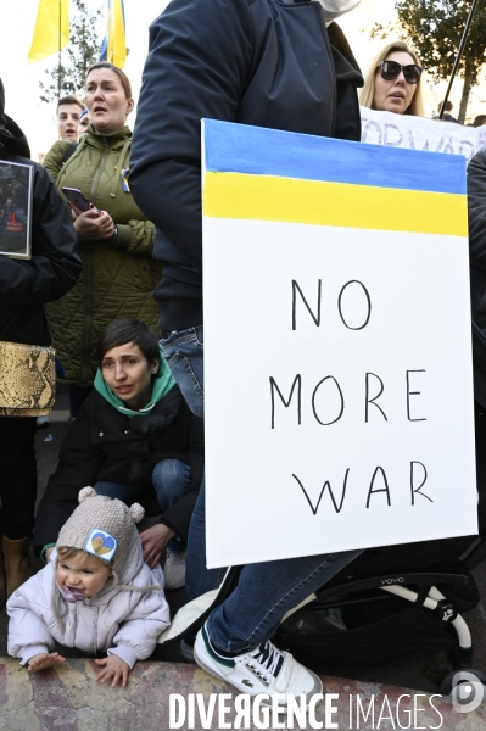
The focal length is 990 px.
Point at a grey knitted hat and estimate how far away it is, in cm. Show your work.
Position in the image: (100, 536)
Edges: (63, 631), (109, 497)
Apparent span = √((109 − 63)² + (631 − 497)²) = 142 px
True span ≈ 28.8 cm
Distance = focal length × true span / apparent span = 990 × 28.8 / 142 = 200.8 cm
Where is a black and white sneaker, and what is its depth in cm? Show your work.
Position in the image: (258, 670)
Edges: (194, 652), (322, 687)
Apparent span = √((322 − 194)² + (687 − 652)²) = 133 px
True span ≈ 24.3 cm
Distance = focal length × true span / apparent span = 990 × 24.3 / 133 = 180.9 cm
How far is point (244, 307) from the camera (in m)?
1.48
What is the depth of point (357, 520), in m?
1.56
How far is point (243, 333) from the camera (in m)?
1.48
